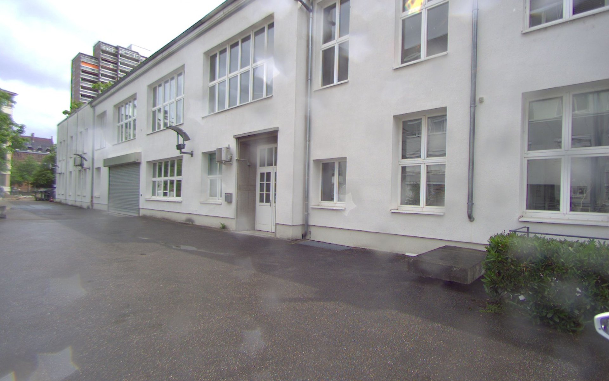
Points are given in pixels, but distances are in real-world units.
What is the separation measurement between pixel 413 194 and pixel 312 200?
3.18 m

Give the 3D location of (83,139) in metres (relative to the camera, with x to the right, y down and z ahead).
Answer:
(-20.13, -4.60, 28.19)

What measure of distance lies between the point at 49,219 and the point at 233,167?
9416mm

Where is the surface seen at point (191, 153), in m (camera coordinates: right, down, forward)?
(-5.25, -1.71, 14.22)

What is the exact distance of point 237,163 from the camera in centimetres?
1200

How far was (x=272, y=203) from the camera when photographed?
11.7 m

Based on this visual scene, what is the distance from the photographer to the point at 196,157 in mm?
14013

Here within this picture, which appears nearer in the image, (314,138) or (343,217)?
(343,217)

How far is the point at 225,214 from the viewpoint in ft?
40.4

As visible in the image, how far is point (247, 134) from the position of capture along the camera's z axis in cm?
1146

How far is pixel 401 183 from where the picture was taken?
8715 millimetres

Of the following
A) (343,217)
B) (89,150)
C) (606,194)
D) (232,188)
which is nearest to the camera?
(606,194)

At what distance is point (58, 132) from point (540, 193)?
44.9 m

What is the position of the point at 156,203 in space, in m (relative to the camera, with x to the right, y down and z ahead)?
(-8.17, 0.55, 16.97)

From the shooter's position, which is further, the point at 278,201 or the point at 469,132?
the point at 278,201

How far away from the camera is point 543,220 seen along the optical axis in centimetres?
594

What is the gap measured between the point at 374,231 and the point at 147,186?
15046 mm

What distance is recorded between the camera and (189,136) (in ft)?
47.5

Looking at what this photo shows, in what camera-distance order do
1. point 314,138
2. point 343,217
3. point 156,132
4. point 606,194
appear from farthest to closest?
point 156,132
point 314,138
point 343,217
point 606,194

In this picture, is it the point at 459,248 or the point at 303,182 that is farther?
the point at 303,182

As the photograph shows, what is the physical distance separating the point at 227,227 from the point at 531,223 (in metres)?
9.78

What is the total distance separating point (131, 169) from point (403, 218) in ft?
58.9

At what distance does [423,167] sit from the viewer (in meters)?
7.92
